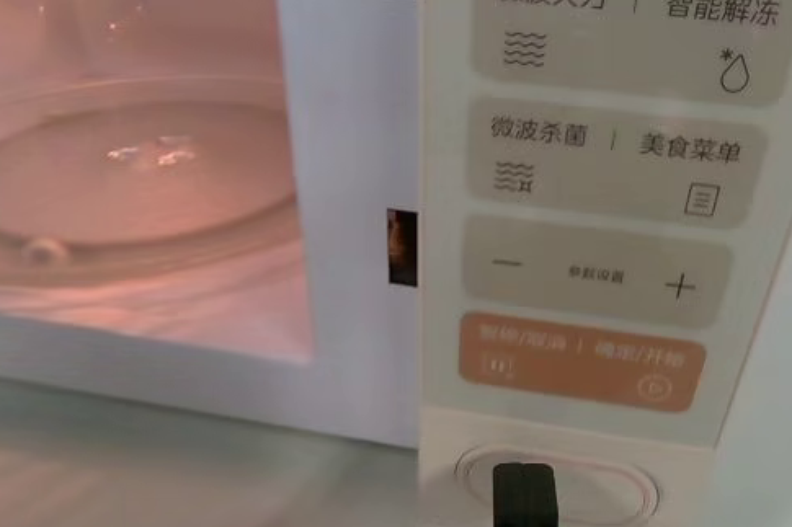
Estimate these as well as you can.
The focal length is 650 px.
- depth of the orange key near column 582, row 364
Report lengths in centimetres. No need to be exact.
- 16 centimetres.
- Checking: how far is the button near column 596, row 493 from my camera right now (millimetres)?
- 180 millimetres.
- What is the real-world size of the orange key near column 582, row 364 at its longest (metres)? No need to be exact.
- 0.06 metres.
